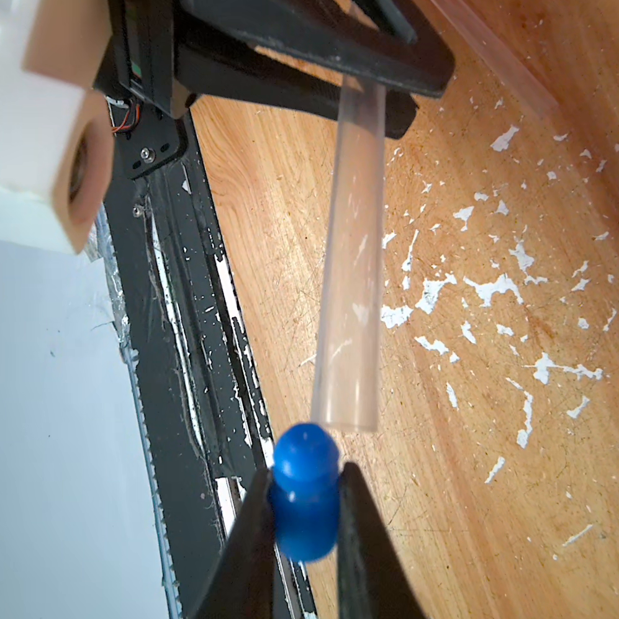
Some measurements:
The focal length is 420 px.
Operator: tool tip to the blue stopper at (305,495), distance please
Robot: 1.4 centimetres
